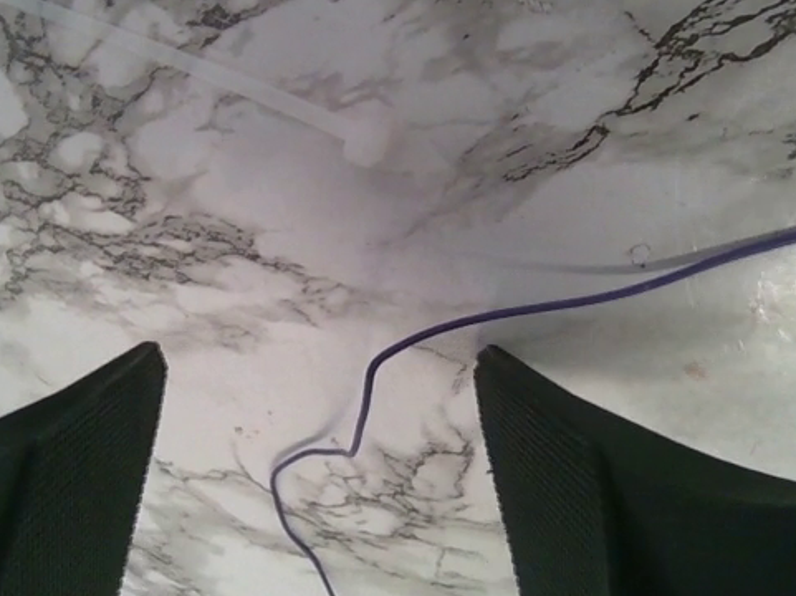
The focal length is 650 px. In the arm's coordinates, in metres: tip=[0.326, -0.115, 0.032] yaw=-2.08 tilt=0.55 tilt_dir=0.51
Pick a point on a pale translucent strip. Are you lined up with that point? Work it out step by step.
Pale translucent strip: pixel (129, 35)
Going straight down, the gripper lands at: (343, 299)
Error right in the picture ≈ -0.057 m
Error up in the picture ≈ 0.060 m
Picture right, in the arm's axes = (cos(yaw), sin(yaw)) = (cos(-2.08), sin(-2.08)) = (-0.487, -0.873)
Picture up, in the arm's axes = (-sin(yaw), cos(yaw)) = (0.873, -0.487)
Move = error right × picture right + error up × picture up = -0.057 × (-0.487, -0.873) + 0.060 × (0.873, -0.487) = (0.080, 0.021) m
New position = tip + move = (0.326, -0.115) + (0.080, 0.021) = (0.406, -0.094) m
Distance to move = √(0.080² + 0.021²) = 0.083 m
Lined up (within 0.02 m)? 0.083 ≥ 0.02, so no
